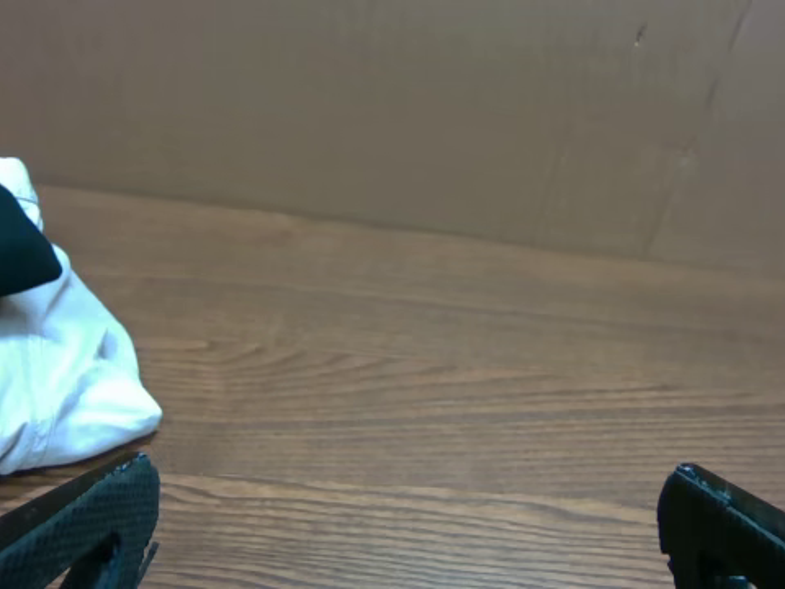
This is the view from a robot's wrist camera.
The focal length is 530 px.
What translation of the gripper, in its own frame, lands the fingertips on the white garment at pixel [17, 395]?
189 millimetres to the left, 81 millimetres down, 133 millimetres forward
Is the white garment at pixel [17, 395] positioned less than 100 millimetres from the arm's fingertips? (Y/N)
N
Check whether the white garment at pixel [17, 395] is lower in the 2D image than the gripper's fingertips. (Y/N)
N
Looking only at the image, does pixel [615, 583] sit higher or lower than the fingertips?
lower
